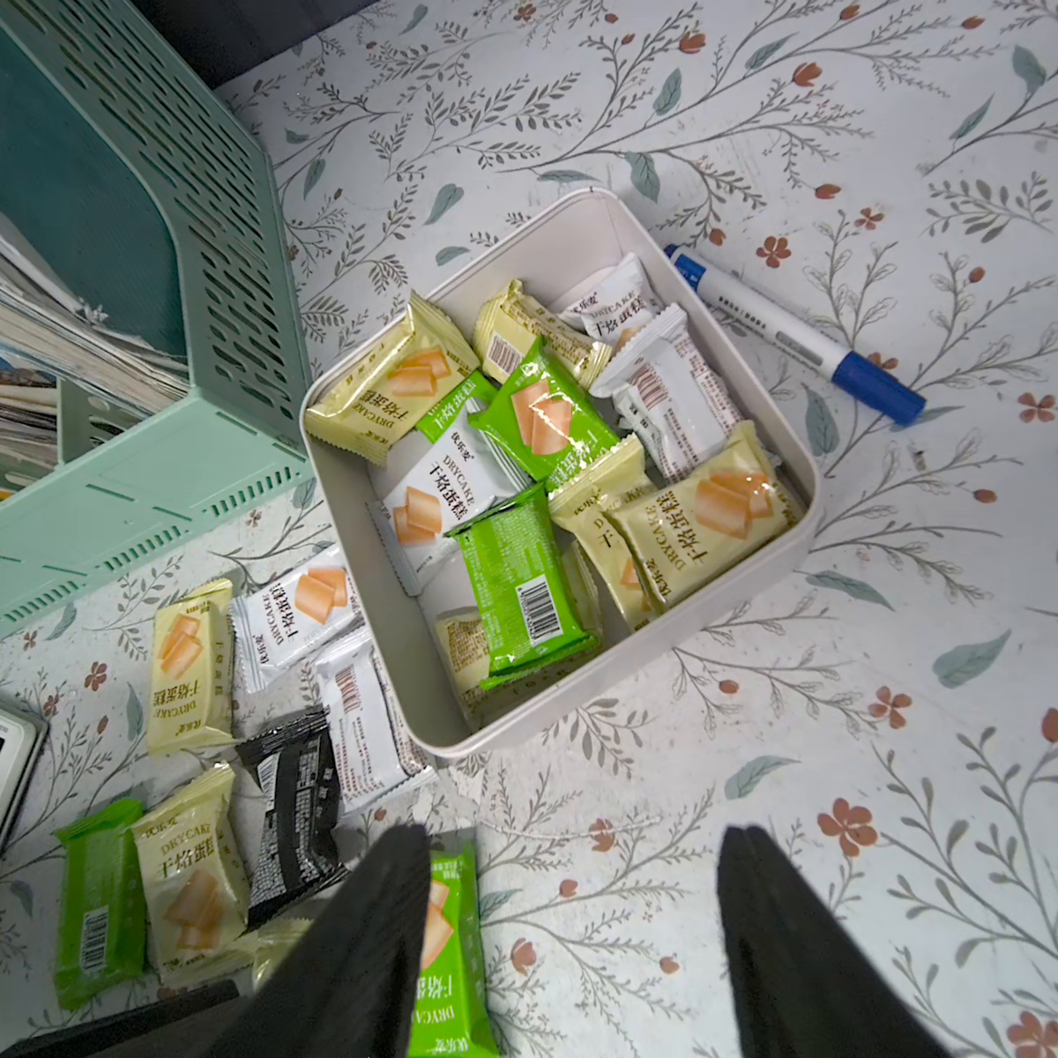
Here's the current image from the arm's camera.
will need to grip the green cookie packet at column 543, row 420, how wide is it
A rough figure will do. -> Around 54 mm.
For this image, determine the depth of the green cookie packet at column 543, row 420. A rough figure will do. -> Around 278 mm.
